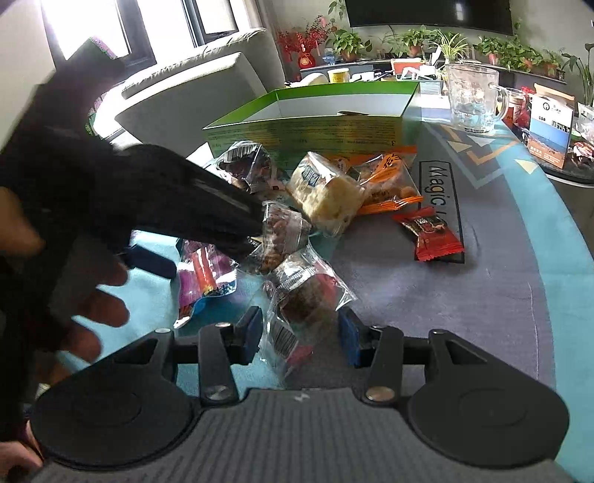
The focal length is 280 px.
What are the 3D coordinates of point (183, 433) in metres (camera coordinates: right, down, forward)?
(-0.022, 0.036, 0.041)

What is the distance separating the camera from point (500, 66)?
1.548 meters

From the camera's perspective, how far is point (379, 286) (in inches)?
6.96

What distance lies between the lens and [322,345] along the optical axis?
14.0 centimetres

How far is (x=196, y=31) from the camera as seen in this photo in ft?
4.822

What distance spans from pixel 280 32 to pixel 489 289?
2.842 metres

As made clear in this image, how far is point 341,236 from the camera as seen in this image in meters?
0.223

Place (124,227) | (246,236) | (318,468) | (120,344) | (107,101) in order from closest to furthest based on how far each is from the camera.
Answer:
(318,468)
(124,227)
(246,236)
(120,344)
(107,101)

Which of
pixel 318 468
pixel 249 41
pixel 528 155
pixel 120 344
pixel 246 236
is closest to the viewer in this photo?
pixel 318 468

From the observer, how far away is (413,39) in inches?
67.59

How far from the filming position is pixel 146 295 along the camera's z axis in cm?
21.9

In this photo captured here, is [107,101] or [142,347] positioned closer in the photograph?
[142,347]

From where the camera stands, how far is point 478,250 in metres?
0.177

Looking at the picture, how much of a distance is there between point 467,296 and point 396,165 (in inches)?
4.96

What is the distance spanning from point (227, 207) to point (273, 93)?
17.37 inches

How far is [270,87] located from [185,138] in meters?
0.357

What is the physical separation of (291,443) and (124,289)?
25.8 cm

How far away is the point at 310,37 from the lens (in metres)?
1.990

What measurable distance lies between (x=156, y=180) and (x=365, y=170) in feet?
0.674

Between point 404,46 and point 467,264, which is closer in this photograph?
point 467,264

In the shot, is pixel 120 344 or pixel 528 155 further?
pixel 528 155

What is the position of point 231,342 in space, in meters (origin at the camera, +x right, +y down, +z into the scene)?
(-0.025, 0.034, 0.093)

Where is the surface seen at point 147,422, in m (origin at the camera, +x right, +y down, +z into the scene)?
(-0.031, 0.035, 0.041)
